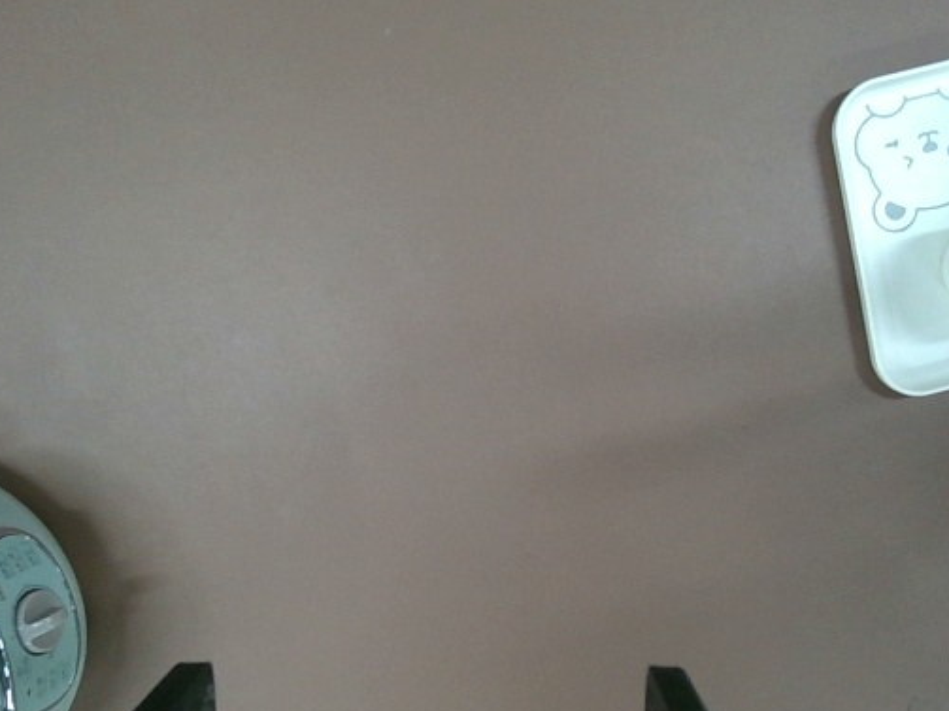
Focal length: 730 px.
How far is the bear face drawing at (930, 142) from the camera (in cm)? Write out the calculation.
Actual size ≈ 7.8 cm
Edge pixels: (919, 97), (946, 207)
Size in pixels = √((946 - 919)² + (207 - 97)²) = 113 px
Depth = focal length × actual size / size in pixels = 730 × 7.8 / 113 = 50.4 cm
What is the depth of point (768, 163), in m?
0.508
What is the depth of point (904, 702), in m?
0.556
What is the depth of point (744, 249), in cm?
51.5
